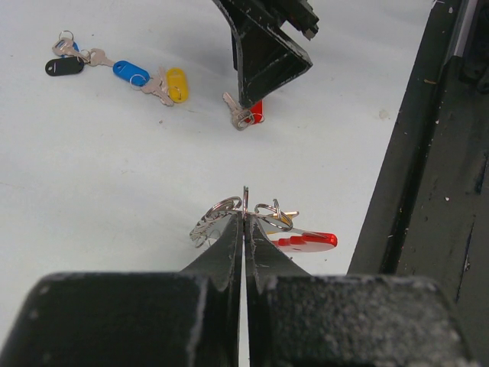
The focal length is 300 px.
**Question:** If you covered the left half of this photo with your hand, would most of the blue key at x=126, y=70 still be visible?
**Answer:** no

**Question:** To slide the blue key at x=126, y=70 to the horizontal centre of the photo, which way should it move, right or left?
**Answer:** right

